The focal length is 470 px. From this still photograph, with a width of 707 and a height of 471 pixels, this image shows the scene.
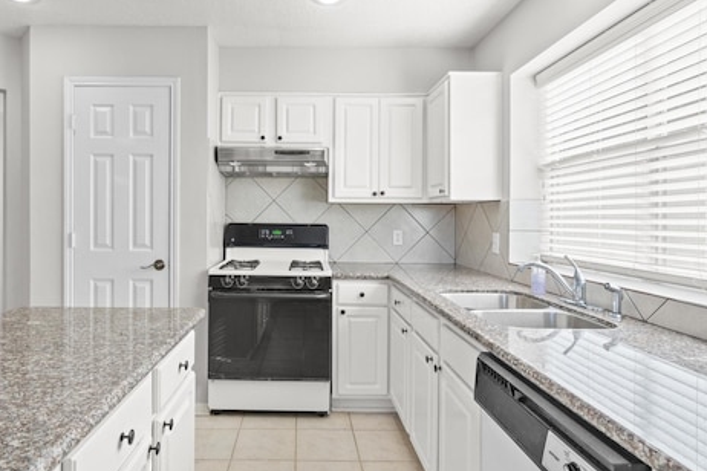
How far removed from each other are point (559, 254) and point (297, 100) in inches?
73.1

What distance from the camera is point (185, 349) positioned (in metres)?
1.57

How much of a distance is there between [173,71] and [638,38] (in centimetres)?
244

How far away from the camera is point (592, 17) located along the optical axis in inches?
78.0

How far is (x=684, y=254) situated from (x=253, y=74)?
2629 mm

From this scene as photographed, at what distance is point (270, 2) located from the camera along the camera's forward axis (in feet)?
8.28

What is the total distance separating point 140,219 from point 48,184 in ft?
2.08

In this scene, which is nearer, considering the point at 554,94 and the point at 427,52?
the point at 554,94

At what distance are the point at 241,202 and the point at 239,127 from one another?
1.90ft

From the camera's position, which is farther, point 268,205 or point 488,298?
point 268,205

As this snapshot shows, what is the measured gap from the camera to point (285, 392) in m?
2.91

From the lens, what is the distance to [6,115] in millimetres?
2873

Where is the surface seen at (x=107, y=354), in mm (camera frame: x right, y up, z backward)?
(-637, -307, -1167)

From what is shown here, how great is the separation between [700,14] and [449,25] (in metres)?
1.48

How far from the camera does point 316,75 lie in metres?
3.23

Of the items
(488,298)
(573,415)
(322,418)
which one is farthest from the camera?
(322,418)

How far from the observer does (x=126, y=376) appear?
1.02 m

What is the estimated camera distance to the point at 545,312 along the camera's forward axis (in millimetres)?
2008

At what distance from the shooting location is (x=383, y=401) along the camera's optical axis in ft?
10.1

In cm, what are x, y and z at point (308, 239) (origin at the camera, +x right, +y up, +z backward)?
(-34, -2, -338)

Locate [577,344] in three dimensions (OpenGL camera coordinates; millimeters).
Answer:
(632, -310, -1435)

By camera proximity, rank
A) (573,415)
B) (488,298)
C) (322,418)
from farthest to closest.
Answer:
(322,418), (488,298), (573,415)

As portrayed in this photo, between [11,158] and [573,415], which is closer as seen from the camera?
[573,415]
